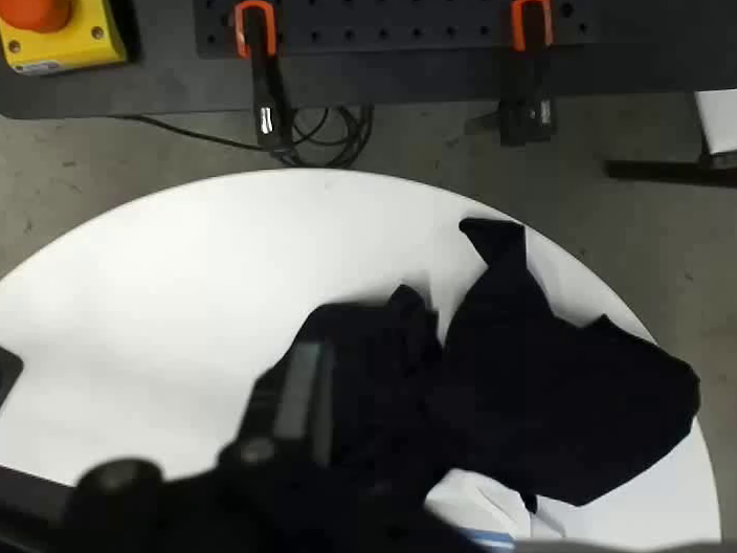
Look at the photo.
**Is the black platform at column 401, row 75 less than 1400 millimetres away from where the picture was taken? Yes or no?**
Yes.

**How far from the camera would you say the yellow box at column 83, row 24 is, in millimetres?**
536 millimetres.

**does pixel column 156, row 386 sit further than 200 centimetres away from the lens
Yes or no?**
No.

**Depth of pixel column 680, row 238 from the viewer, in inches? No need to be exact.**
57 inches.

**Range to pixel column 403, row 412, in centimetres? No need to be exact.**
77 centimetres.

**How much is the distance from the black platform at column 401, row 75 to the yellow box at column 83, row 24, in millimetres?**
230 millimetres.

